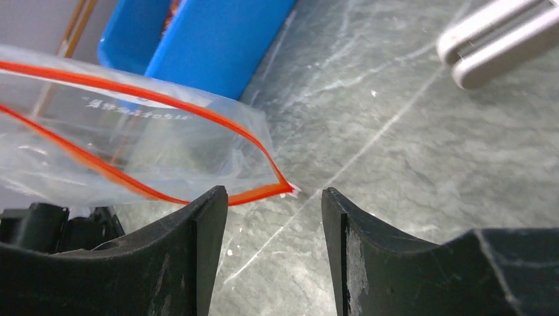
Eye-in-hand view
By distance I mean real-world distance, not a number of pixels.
The straight-line distance between the spot at (383, 247) and the spot at (515, 196) is 15.9 cm.
The distance of the spot at (389, 246) from the spot at (254, 40) is about 33.6 cm.
Measured from the camera, the spot at (389, 246) is 6.7 cm away.
From the spot at (150, 57) to the spot at (488, 276) it is 59.5 cm.
